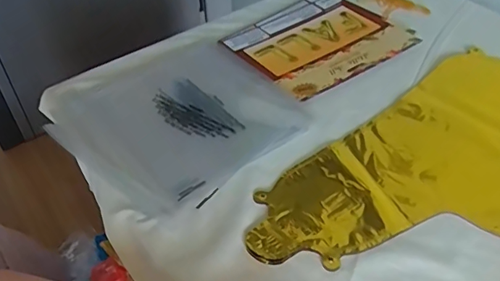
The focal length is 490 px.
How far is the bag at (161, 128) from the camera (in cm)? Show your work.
Endpoints: (46, 130), (308, 120)
Real size ≈ 29.5 cm
Size in pixels = sqrt((308 - 46)^2 + (130 - 120)^2) = 262 px
Depth = focal length * real size / size in pixels = 490 * 29.5 / 262 = 55.2 cm
